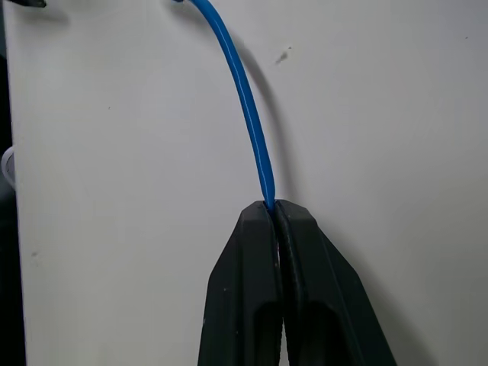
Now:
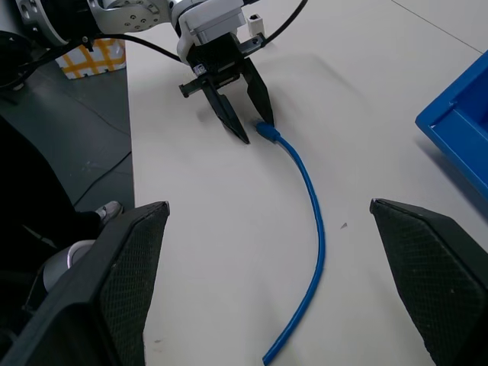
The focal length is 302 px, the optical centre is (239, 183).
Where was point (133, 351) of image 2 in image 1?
on the gripper
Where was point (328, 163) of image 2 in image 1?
out of view
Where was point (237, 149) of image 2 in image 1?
out of view
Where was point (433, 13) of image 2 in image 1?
out of view
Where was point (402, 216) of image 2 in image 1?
on the gripper
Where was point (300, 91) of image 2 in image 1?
out of view
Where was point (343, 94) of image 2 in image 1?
out of view
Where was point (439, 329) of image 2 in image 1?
on the gripper
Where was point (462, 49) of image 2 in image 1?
out of view
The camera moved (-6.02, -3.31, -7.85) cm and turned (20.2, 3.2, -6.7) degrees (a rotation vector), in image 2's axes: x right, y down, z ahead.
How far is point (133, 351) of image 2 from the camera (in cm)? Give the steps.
Same point in image 1: it moves with the camera, so can't triangulate
Estimated depth: about 6.8 cm
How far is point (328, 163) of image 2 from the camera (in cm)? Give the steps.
Same point in image 1: out of view, so can't triangulate
Estimated depth: about 26.7 cm
